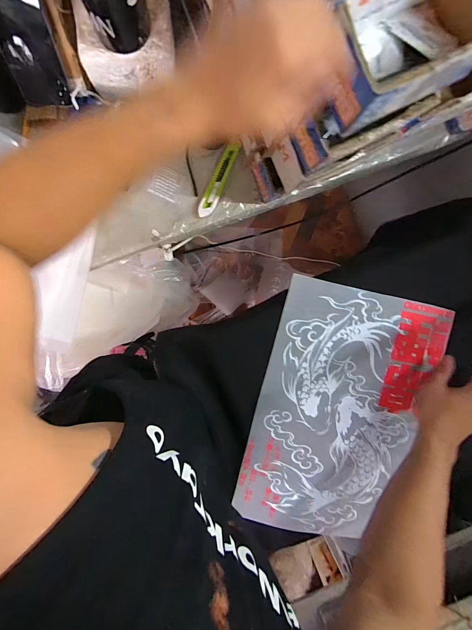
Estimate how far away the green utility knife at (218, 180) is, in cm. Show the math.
Opposite edges: (236, 143), (201, 218)
Real size parallel to the image plane ≈ 15.4 cm
Apparent size = √((236 - 201)² + (218 - 143)²) = 83 px
Focal length ≈ 300 px
Distance = focal length · real size / apparent size = 300 · 15.4 / 83 = 55.7 cm
